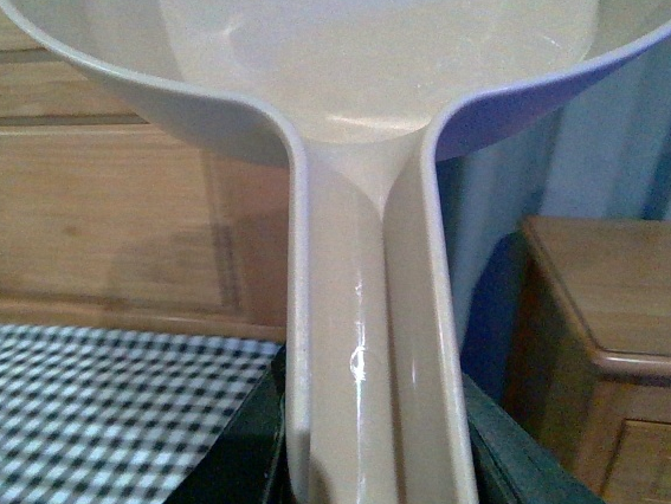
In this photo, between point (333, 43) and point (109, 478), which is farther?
point (109, 478)

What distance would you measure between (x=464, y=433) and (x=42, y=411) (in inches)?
22.80

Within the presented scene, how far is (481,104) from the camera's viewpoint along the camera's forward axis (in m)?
0.095

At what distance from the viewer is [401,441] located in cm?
8.3

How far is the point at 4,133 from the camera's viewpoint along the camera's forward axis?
550 millimetres

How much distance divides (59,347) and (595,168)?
2.689 ft

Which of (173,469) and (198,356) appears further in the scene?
(198,356)

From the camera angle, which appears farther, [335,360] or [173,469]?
[173,469]

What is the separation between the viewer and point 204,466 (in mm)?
65

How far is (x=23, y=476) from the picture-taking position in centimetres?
43.2

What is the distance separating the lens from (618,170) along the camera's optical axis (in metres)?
0.737

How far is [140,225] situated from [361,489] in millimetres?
577

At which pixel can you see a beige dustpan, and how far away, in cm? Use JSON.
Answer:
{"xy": [365, 37], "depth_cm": 18.2}

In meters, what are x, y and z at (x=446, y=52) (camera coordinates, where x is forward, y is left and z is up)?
(0.179, -0.042, 0.075)

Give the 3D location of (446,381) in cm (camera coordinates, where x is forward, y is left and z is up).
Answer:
(7.2, -1.7, -2.0)

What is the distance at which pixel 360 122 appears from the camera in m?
0.171

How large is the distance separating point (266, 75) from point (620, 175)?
0.729 meters

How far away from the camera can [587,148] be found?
2.386 ft
